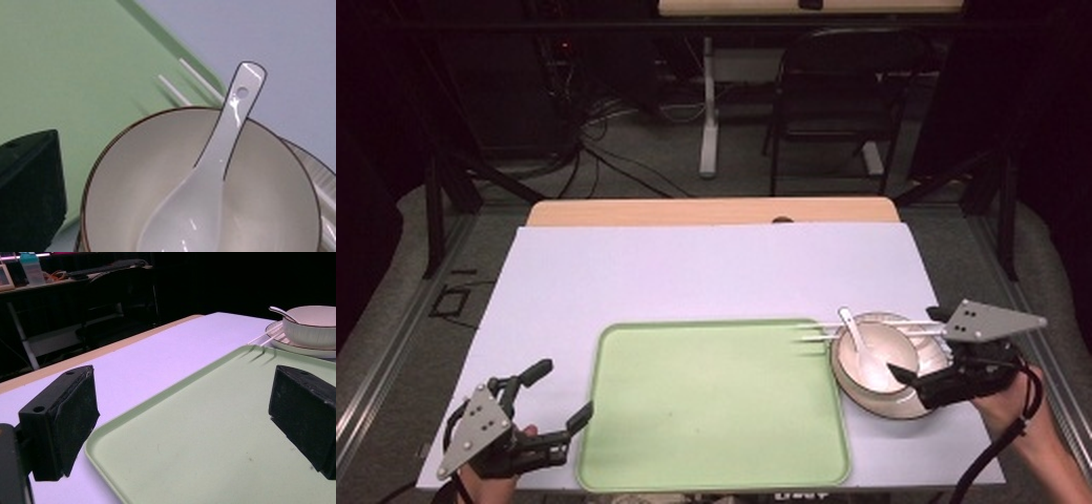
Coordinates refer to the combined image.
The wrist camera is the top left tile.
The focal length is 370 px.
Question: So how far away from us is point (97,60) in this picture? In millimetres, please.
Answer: about 309 millimetres

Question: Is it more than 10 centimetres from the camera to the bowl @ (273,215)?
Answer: yep

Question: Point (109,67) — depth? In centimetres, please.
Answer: about 31 centimetres

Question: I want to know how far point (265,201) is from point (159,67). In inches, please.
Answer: about 6 inches

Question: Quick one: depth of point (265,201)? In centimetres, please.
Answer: about 22 centimetres

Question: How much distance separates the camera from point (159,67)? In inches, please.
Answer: about 12 inches

